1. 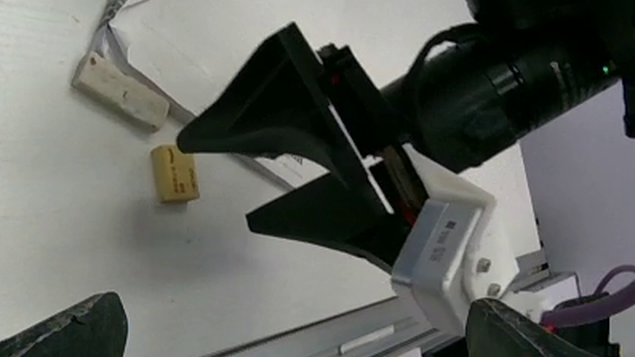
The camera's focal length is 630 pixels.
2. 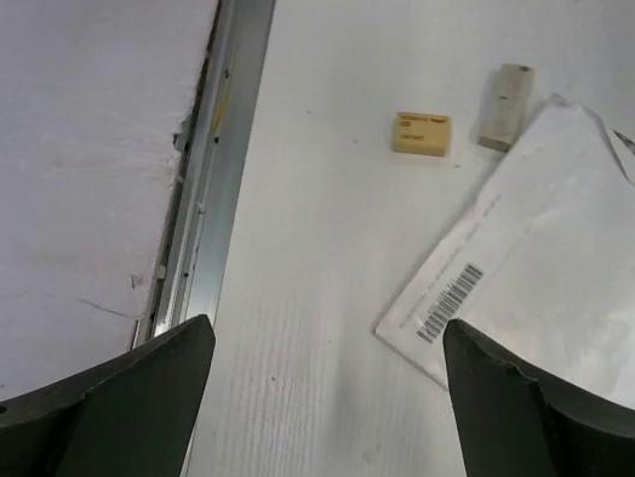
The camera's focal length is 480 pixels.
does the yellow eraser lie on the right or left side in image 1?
left
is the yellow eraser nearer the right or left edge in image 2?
right
